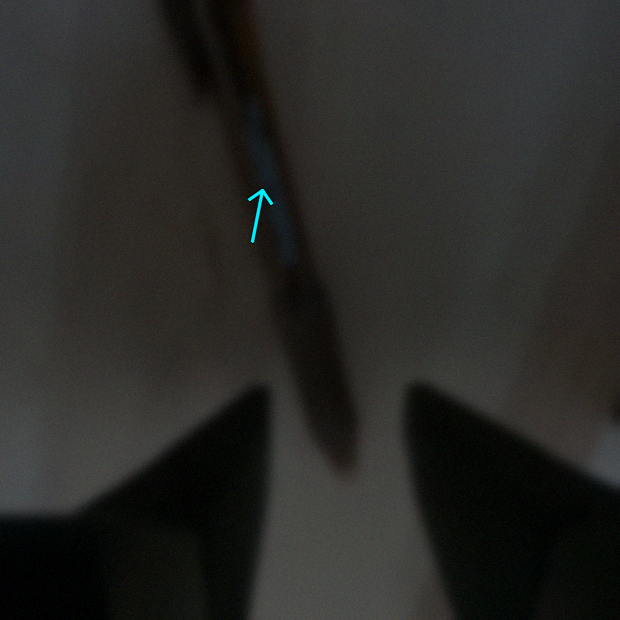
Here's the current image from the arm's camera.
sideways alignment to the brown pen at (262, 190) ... Left: 15 mm
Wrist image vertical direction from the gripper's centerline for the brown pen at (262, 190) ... Up
